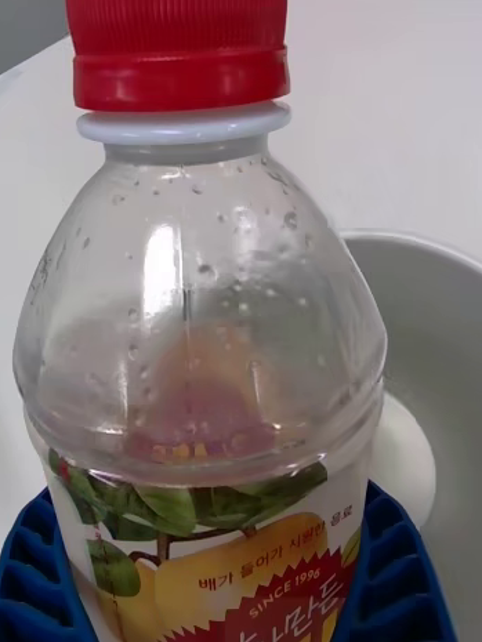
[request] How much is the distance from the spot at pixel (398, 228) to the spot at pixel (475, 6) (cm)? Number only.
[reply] 28.2
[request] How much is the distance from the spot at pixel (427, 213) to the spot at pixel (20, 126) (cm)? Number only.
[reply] 46.6
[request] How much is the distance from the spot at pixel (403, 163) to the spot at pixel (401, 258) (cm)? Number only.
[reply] 29.8
